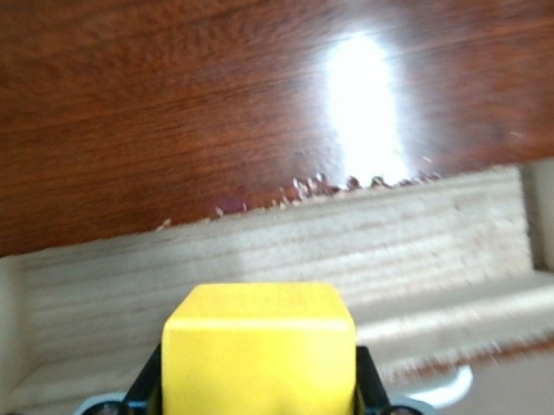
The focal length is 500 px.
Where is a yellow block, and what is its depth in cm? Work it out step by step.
Location: (259, 355)
Opposite edges: (162, 390), (354, 390)
Apparent size = 354 - 162 = 192 px
Real size ≈ 5.0 cm
Depth = focal length * real size / apparent size = 500 * 5.0 / 192 = 13.0 cm
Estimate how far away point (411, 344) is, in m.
0.262
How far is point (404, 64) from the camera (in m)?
0.212
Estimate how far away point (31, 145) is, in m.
0.197
